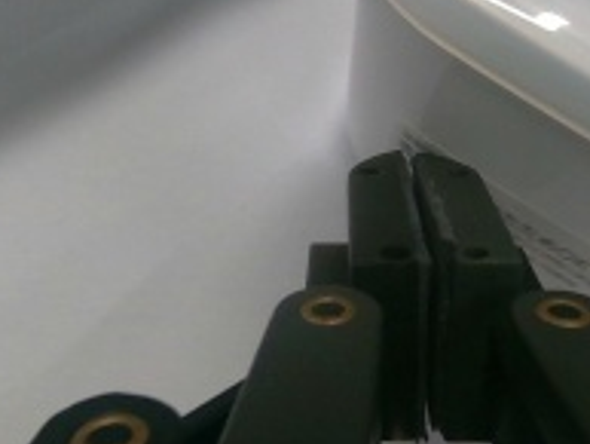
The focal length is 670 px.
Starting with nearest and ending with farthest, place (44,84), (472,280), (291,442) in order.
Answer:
(291,442), (472,280), (44,84)

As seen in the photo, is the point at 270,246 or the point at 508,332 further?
the point at 270,246

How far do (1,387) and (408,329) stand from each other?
7.5cm

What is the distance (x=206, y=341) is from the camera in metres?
0.122

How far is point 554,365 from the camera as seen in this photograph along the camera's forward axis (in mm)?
64

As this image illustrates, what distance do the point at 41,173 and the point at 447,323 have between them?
91 millimetres

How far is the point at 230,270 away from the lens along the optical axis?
5.04 inches

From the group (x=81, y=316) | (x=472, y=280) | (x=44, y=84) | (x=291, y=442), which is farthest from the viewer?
(x=44, y=84)

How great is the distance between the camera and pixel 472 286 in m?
0.078

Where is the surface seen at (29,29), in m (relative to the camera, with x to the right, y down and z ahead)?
(-0.057, -0.042, 0.151)

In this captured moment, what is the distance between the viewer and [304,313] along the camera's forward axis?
7.5 centimetres

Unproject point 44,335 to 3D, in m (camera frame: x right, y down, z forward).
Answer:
(-0.044, 0.020, 0.122)

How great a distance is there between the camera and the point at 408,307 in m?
0.081

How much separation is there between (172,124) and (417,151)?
0.058 m

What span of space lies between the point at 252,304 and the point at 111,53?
0.066 m

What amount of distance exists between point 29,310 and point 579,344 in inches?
3.77

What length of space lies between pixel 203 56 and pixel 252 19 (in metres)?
0.015

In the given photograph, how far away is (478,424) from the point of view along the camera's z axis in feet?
0.265

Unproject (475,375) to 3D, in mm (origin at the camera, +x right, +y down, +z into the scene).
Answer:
(22, 19, 80)

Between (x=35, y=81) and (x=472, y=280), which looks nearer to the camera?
(x=472, y=280)

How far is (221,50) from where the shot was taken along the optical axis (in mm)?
150

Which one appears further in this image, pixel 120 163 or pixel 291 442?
pixel 120 163

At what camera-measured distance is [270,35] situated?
0.153m
